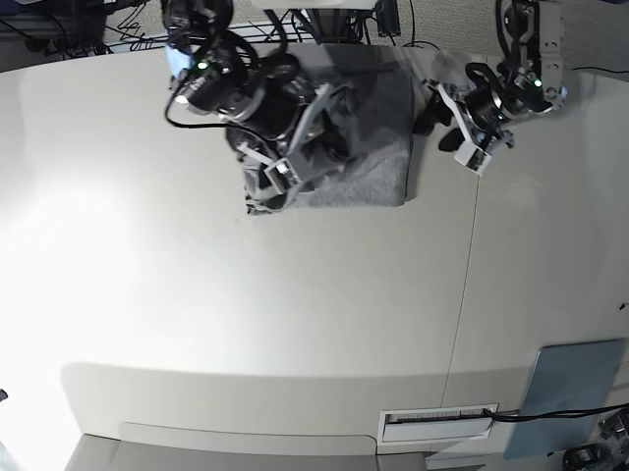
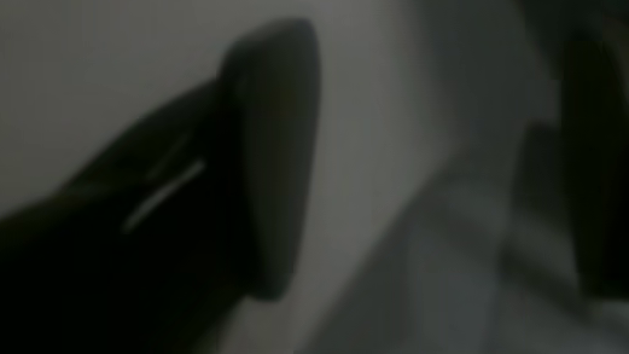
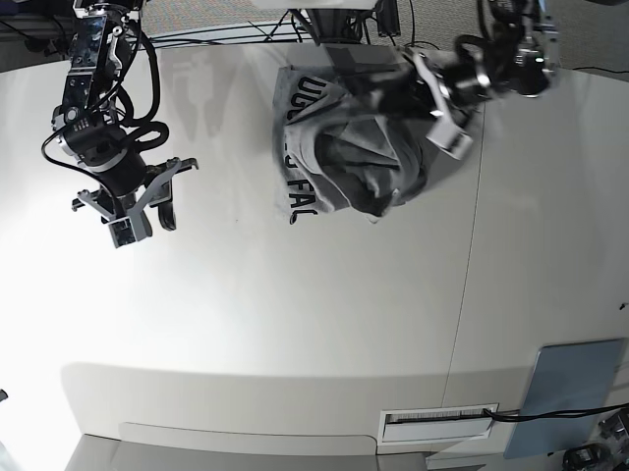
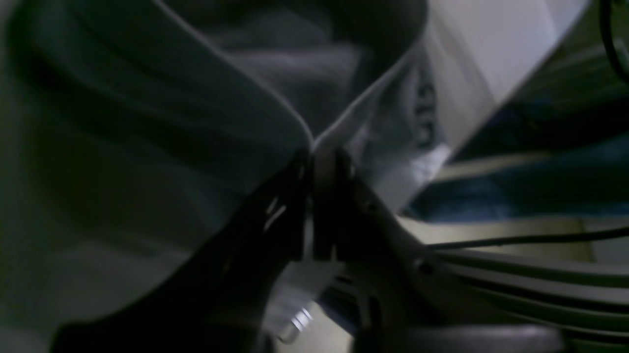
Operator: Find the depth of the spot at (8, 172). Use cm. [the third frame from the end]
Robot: I'd say 11.8cm.
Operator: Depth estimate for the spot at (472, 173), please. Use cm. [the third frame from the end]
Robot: 12.0cm.
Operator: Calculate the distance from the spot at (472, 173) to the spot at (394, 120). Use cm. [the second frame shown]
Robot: approx 1.8cm
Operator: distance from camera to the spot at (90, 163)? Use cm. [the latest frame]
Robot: I'd estimate 12.6cm.
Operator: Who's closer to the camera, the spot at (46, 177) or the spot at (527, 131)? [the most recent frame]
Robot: The spot at (46, 177) is nearer.
